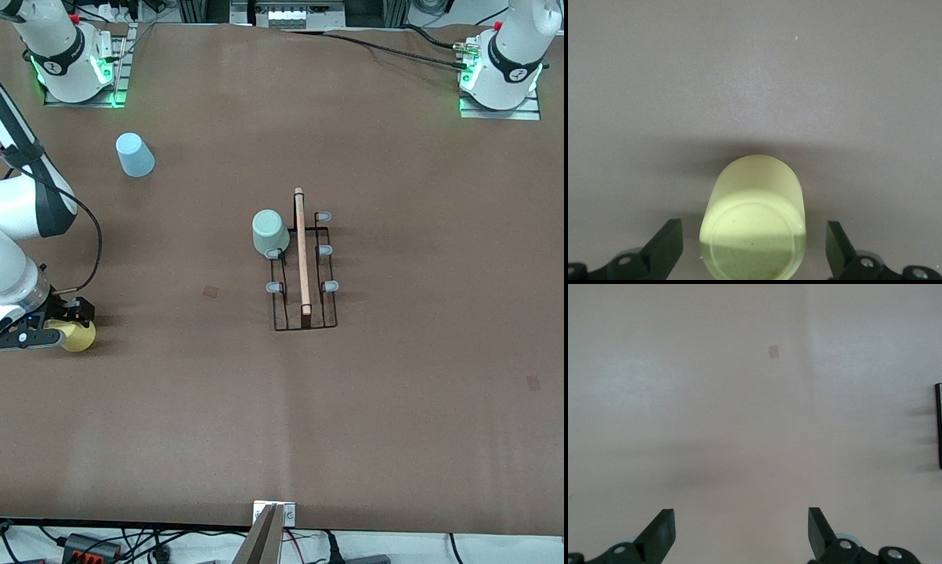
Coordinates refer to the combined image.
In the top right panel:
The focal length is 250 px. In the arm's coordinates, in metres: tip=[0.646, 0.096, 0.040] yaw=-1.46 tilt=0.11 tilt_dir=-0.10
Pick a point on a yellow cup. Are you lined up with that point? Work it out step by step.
Yellow cup: pixel (753, 201)
Going straight down, the gripper lands at: (756, 227)
Offset right in the image ≈ 0.000 m
Offset up in the image ≈ 0.027 m
Image right, in the arm's axes = (cos(yaw), sin(yaw)) = (cos(-1.46), sin(-1.46)) = (0.111, -0.994)
Image up, in the arm's axes = (-sin(yaw), cos(yaw)) = (0.994, 0.111)
Move = offset right * image right + offset up * image up = 0.000 * (0.111, -0.994) + 0.027 * (0.994, 0.111) = (0.027, 0.003) m
Target = tip + move = (0.646, 0.096) + (0.027, 0.003) = (0.673, 0.099) m
Length of the move = sqrt(0.027^2 + 0.003^2) = 0.027 m
Lined up (within 0.02 m)? 0.027 >= 0.02, so no
